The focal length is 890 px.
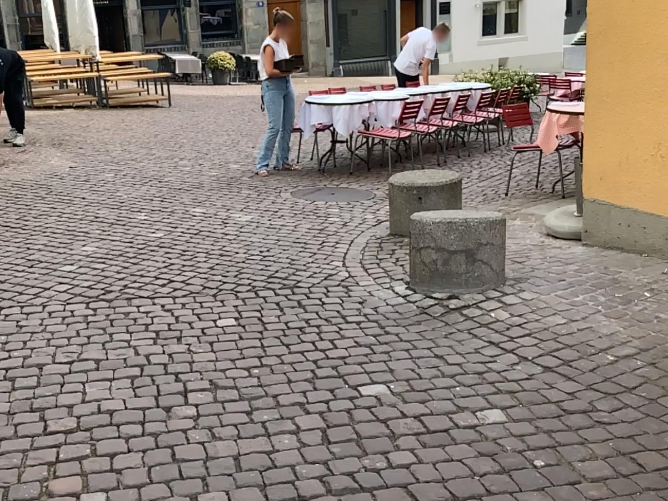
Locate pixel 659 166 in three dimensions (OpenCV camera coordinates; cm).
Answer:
(171, -44, 481)

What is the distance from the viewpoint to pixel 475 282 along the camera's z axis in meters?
4.55

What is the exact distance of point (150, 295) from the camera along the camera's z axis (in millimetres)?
4562

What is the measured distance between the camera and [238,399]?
3320 millimetres

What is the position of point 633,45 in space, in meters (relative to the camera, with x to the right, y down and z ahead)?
(1.59, -1.09, 4.82)

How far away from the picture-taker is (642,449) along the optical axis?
9.55 feet

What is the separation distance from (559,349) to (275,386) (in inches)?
47.8

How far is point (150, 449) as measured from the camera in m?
2.93

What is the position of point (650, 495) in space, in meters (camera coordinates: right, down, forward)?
(0.91, 0.71, 2.64)

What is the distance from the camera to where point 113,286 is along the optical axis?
470 cm

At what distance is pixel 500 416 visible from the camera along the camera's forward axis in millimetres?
3157

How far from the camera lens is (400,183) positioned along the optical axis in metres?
4.91

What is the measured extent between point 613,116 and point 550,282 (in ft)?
3.63

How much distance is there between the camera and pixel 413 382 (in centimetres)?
346

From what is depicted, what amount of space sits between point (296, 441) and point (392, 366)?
0.76m
